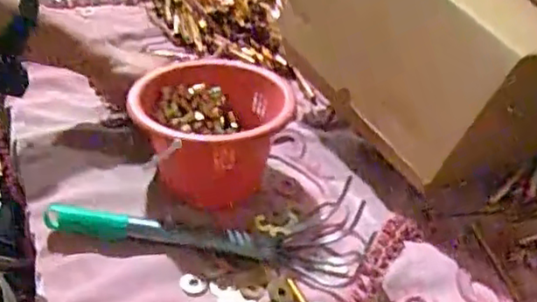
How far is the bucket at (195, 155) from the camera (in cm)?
73.1
